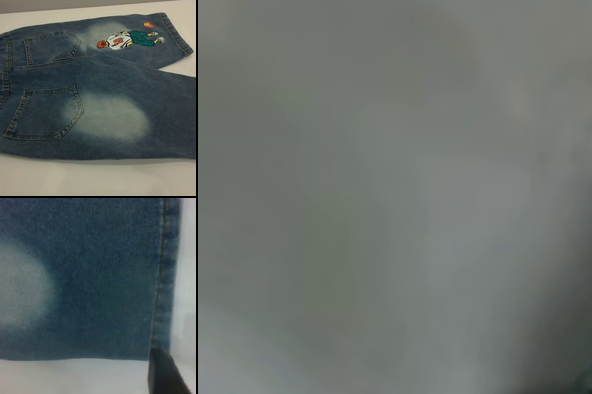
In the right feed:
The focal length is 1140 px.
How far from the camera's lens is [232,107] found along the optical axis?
124 mm

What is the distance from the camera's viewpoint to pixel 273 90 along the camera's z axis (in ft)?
0.410

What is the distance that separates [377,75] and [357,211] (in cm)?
1.5

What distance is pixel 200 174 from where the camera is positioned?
0.125 m

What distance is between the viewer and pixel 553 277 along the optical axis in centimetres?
13.8

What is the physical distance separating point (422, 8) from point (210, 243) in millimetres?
35

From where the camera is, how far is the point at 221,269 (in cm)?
12.9

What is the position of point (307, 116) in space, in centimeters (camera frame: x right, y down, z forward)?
(-1.0, -0.9, 12.7)

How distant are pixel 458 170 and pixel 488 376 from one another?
0.087ft

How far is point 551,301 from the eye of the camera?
13.9 centimetres

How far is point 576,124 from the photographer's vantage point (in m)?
0.134

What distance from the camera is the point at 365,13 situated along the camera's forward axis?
0.125m

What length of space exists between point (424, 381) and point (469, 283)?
0.53 inches

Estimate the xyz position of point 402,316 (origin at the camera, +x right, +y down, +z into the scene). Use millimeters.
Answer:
(1, 14, 135)

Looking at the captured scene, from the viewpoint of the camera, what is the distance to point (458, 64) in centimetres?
12.9

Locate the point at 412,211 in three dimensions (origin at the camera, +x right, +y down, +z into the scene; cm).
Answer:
(0.2, 0.2, 13.2)
